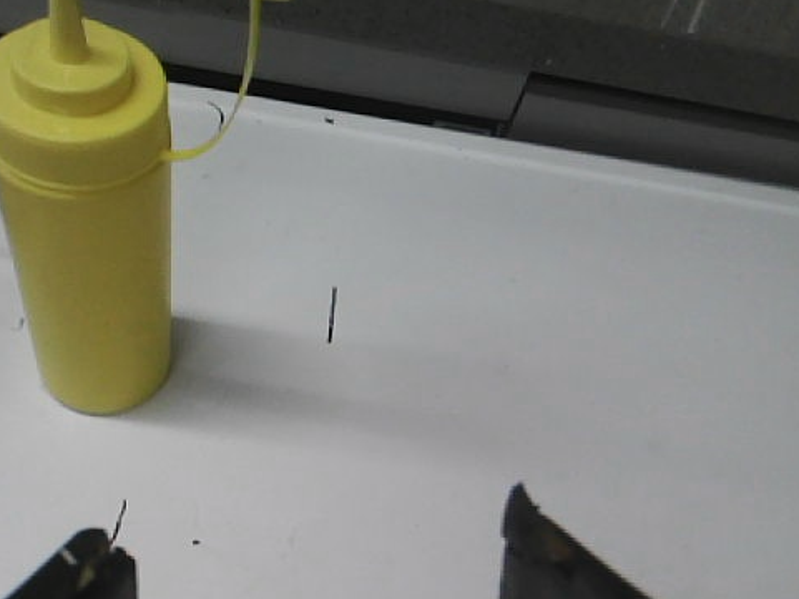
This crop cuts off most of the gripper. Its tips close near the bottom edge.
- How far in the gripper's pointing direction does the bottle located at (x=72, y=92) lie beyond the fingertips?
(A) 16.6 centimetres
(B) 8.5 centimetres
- (A)
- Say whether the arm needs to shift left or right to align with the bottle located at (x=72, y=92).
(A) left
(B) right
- (A)
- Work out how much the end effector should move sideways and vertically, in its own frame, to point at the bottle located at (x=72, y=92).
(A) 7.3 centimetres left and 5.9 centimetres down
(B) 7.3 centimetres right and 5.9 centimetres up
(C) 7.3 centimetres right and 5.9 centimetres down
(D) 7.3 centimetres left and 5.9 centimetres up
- (D)
